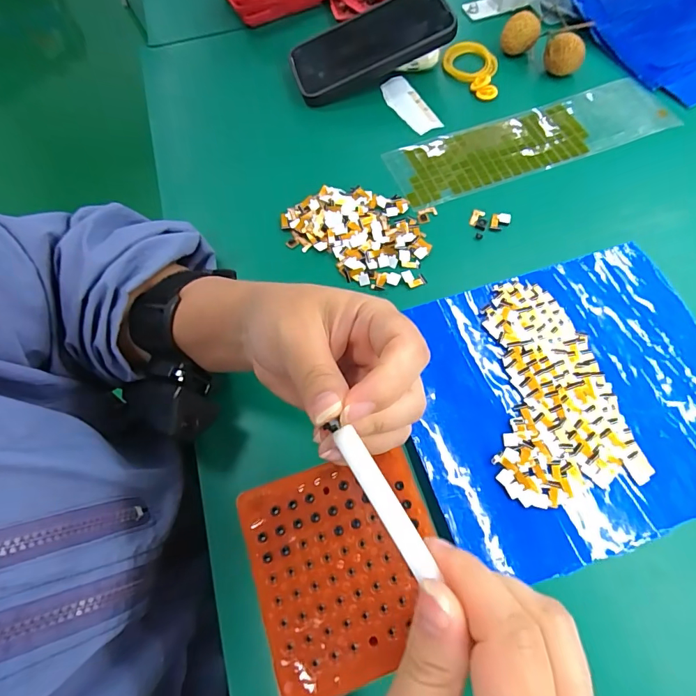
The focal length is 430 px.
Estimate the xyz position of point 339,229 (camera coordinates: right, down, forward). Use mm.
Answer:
(-7, -99, 354)

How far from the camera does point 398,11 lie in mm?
421

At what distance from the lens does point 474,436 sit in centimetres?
28.6

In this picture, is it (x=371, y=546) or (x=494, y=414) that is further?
(x=494, y=414)

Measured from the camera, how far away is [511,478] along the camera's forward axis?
10.70 inches

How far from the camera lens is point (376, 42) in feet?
1.375

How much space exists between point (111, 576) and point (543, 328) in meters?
0.308

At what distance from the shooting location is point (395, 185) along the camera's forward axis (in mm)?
376

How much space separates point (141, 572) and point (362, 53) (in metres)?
0.468

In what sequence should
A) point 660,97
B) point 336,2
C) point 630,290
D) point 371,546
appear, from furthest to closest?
point 336,2
point 660,97
point 630,290
point 371,546

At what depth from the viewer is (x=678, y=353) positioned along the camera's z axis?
1.001ft

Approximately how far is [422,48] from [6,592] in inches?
19.57

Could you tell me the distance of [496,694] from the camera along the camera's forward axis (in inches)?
4.42

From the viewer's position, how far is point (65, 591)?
0.198 metres

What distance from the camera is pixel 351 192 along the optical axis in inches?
14.63

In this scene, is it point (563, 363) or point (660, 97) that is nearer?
point (563, 363)

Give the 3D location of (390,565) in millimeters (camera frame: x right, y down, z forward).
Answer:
(19, 98, 192)

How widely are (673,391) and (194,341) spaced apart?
0.318 metres

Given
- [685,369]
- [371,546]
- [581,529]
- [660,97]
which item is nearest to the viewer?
[371,546]

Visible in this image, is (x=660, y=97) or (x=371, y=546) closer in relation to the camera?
(x=371, y=546)

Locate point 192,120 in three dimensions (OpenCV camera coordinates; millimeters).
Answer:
(-161, -234, 440)

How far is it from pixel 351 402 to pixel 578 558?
201 millimetres

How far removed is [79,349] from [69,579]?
13.1cm
